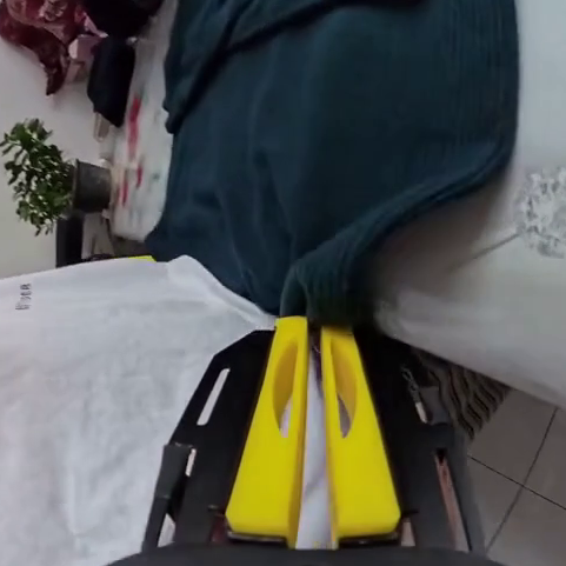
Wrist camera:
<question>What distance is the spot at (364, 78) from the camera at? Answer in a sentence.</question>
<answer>In camera coordinates, the spot at (364, 78) has a depth of 152 mm.</answer>
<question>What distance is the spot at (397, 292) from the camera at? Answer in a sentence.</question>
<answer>In camera coordinates, the spot at (397, 292) has a depth of 158 mm.</answer>
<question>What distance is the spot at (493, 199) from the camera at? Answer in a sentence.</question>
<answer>In camera coordinates, the spot at (493, 199) has a depth of 118 mm.</answer>
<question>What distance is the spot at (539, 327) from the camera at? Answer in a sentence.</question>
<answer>In camera coordinates, the spot at (539, 327) has a depth of 105 mm.</answer>
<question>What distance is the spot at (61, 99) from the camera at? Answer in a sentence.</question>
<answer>In camera coordinates, the spot at (61, 99) has a depth of 1313 mm.</answer>
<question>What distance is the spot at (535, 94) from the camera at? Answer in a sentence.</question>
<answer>In camera coordinates, the spot at (535, 94) has a depth of 97 mm.</answer>
